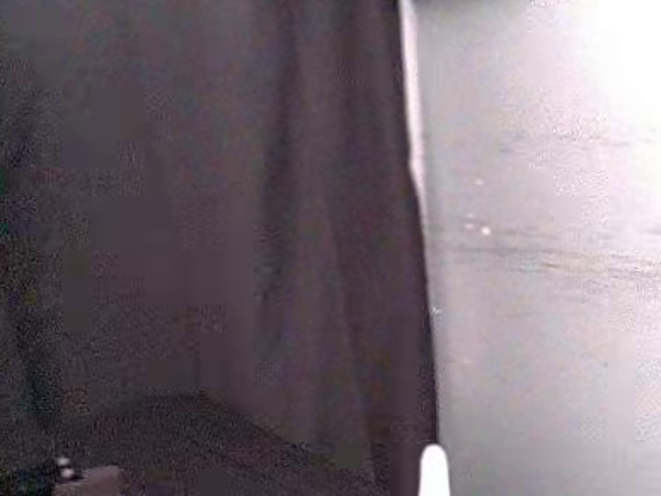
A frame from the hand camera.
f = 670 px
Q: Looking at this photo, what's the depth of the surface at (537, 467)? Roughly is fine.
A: approx. 815 mm
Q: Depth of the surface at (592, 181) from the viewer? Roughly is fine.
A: approx. 702 mm
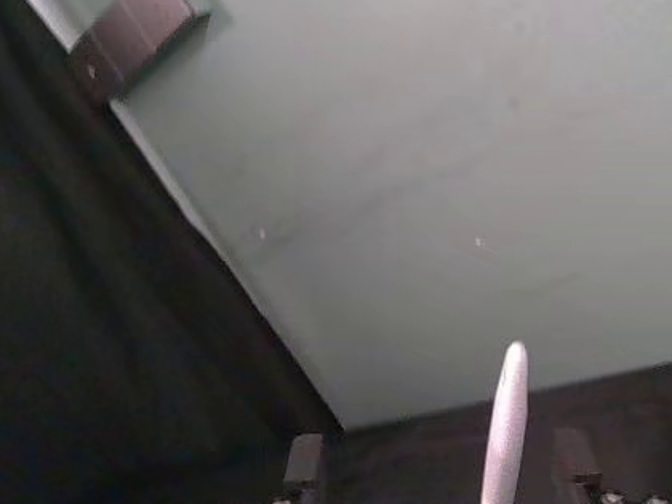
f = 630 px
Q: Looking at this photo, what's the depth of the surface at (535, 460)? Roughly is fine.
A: approx. 424 mm
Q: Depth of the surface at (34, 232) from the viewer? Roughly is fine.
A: approx. 963 mm
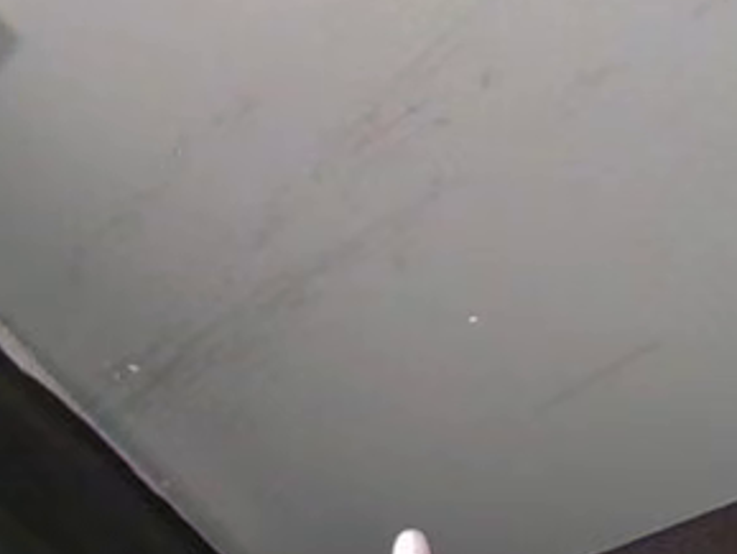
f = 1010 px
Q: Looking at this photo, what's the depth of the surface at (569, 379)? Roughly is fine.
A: approx. 794 mm
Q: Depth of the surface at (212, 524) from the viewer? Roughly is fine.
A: approx. 1028 mm
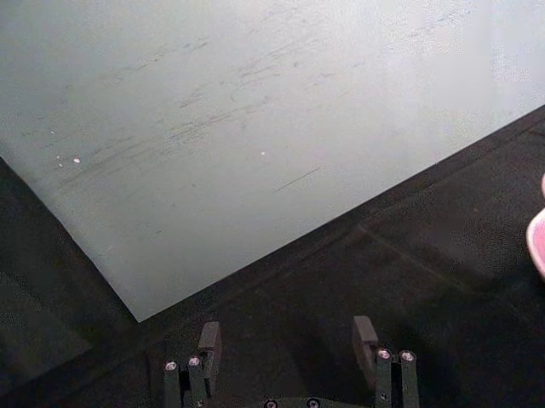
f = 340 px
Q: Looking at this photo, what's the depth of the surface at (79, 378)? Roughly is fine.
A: approx. 370 mm
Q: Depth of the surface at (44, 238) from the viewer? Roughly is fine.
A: approx. 574 mm
